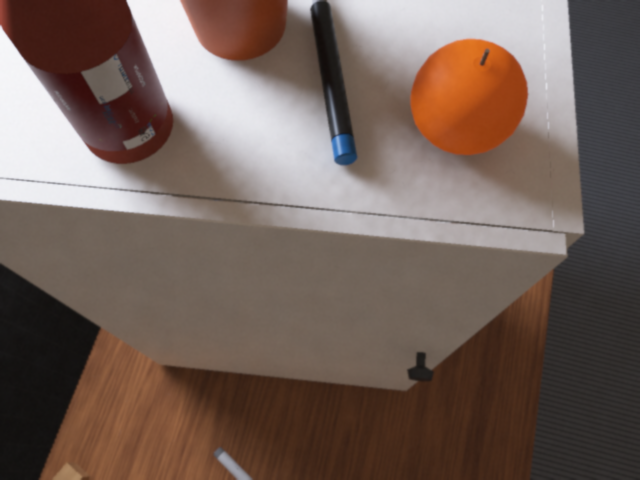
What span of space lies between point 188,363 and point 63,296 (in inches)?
13.94

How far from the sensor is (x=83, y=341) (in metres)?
1.347

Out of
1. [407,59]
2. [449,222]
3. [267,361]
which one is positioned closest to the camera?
[449,222]

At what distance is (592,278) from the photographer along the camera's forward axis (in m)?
1.836

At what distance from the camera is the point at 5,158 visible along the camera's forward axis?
0.338 metres

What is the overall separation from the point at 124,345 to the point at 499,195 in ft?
2.452

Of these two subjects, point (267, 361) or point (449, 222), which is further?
point (267, 361)

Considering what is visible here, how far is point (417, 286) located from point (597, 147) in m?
1.893

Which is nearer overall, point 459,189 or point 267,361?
point 459,189

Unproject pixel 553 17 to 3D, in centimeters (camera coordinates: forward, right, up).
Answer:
(37.9, 15.5, 14.8)

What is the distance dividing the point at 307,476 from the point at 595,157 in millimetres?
1646

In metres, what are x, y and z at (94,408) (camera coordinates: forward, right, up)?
(0.882, -0.349, -0.261)

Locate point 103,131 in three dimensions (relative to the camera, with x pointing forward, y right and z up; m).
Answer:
(0.304, -0.116, 0.058)

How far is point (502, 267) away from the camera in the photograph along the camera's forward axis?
34.4 cm

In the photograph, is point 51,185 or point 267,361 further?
point 267,361

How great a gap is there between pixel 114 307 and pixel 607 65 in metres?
2.166

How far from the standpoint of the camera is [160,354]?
2.646 ft

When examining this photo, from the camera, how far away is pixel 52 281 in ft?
1.600

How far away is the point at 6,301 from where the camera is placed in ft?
3.325

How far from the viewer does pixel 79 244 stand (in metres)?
0.387

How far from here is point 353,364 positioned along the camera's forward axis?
0.718m

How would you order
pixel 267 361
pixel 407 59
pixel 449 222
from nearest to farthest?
pixel 449 222
pixel 407 59
pixel 267 361

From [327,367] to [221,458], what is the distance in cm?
23.3
